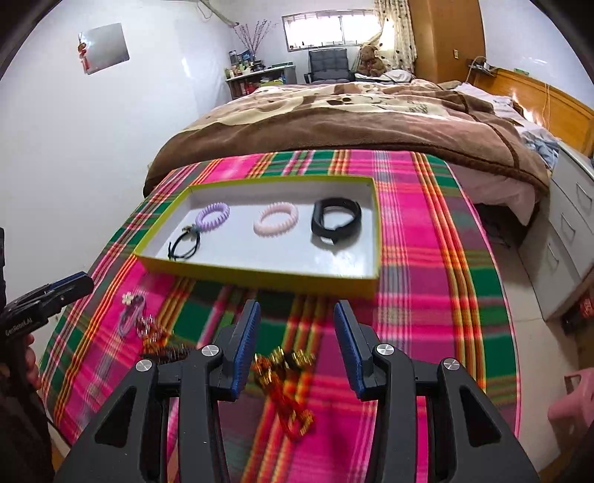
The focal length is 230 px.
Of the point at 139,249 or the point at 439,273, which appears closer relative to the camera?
the point at 439,273

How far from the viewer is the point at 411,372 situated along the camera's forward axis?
0.063m

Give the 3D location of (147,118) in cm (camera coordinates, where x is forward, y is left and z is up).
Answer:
(127.8, 114.2, 101.0)

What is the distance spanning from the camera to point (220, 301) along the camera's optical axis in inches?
8.31

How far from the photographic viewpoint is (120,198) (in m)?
1.210

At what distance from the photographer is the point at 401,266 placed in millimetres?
203

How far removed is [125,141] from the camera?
1.144 meters

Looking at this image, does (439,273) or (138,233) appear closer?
(439,273)

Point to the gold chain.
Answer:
(275, 385)

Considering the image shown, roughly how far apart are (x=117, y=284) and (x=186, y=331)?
16.1 centimetres

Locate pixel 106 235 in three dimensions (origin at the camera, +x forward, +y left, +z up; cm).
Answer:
(113.3, 125.9, 9.3)

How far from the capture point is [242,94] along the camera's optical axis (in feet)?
7.454

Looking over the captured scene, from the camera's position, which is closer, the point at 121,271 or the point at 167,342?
the point at 167,342

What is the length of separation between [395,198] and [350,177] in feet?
0.226

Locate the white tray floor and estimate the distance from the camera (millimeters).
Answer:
(334,260), 222 millimeters

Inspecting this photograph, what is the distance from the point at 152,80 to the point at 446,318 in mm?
2154

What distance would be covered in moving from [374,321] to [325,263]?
75mm

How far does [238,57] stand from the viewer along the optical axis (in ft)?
6.723

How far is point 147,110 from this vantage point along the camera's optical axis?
4.094 feet
